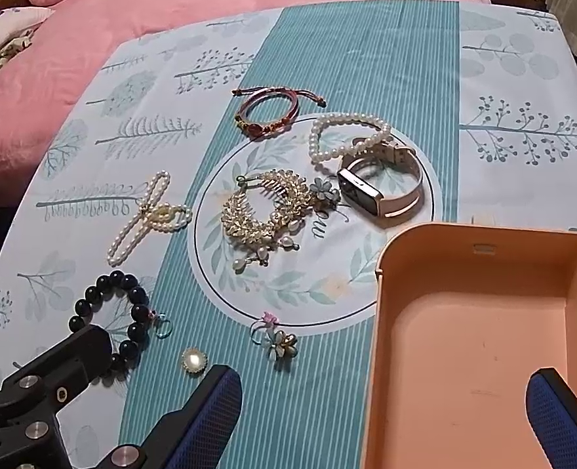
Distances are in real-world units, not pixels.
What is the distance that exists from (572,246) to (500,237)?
0.05 metres

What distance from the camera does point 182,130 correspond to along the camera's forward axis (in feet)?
1.34

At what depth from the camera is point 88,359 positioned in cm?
13.5

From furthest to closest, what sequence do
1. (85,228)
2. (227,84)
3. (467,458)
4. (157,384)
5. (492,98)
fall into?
(227,84) → (85,228) → (492,98) → (157,384) → (467,458)

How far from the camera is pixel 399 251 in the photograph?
0.781ft

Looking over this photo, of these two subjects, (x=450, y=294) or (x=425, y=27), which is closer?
(x=450, y=294)

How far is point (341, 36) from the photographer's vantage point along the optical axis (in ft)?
1.40

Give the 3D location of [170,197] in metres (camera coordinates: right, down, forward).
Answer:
(-0.112, -0.036, 0.365)

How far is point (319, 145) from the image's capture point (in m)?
0.35

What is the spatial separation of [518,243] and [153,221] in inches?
11.73

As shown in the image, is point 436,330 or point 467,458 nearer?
point 467,458

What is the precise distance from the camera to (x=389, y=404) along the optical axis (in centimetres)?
22.5

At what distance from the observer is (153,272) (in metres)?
0.33

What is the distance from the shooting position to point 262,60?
43.9 centimetres

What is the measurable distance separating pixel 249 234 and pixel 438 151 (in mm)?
167

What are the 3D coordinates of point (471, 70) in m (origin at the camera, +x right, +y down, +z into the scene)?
(0.175, -0.171, 0.353)

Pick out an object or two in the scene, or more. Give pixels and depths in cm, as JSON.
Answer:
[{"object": "empty peach plastic tray", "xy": [484, 376], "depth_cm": 21.7}]

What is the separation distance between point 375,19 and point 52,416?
0.49m
